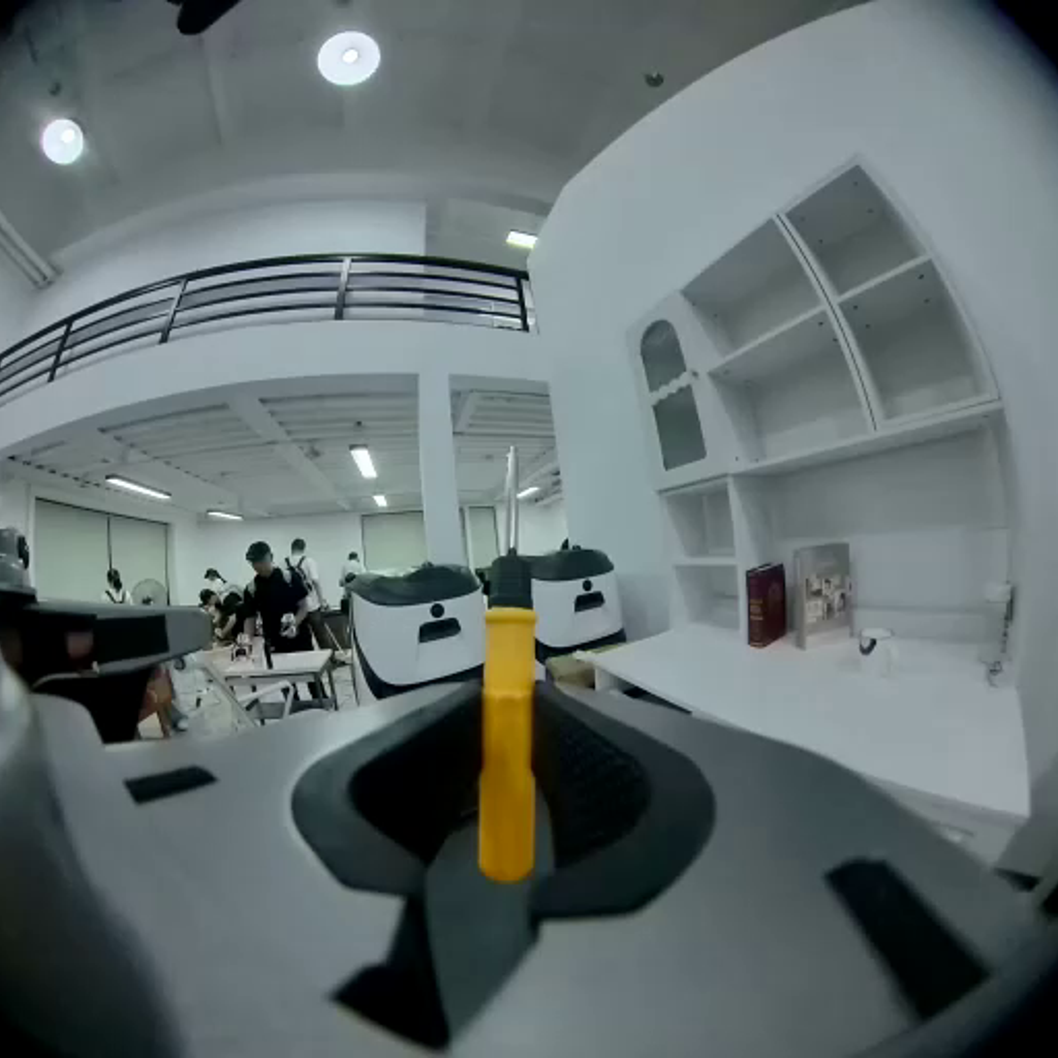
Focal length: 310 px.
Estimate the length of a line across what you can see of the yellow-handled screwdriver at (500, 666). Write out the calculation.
Physical size ≈ 1.8 cm
Edge pixels: (483, 666), (533, 666)
Size in pixels = 533 − 483 = 50 px
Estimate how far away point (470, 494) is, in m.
5.363
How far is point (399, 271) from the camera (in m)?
2.136
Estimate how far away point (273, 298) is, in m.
1.811
